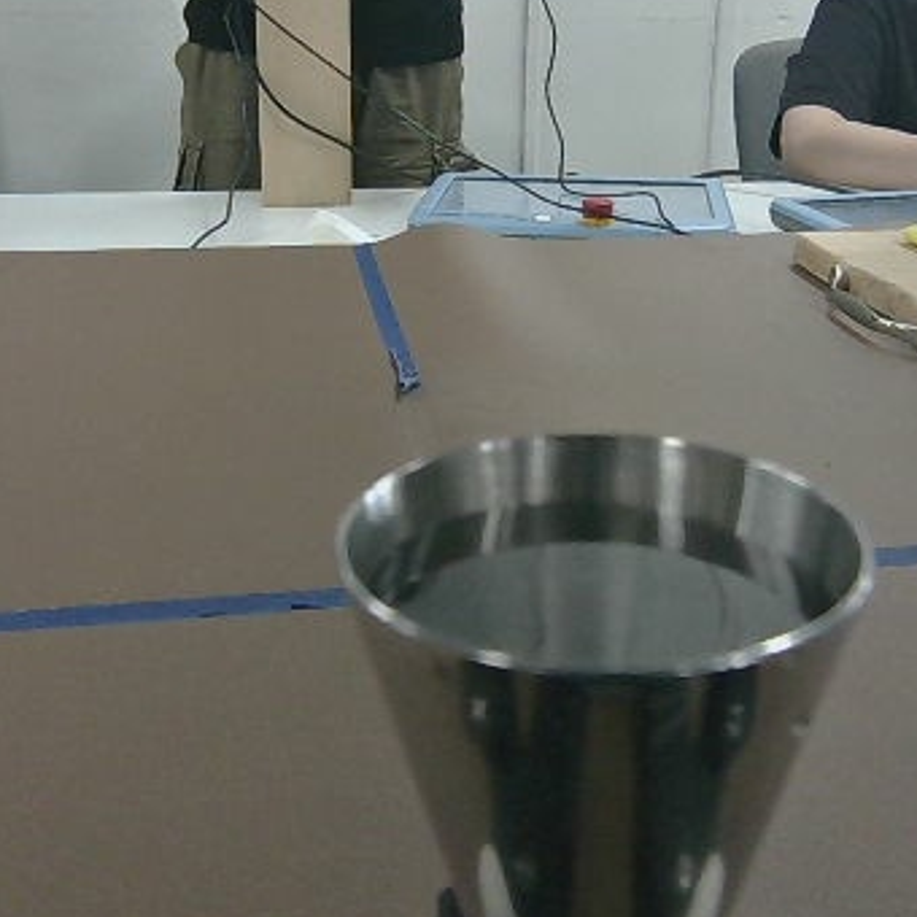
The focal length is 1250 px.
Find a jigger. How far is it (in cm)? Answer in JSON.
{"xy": [602, 618], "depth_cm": 20.4}
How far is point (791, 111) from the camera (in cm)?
154.1
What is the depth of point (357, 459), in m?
0.432
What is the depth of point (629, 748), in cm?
15.0
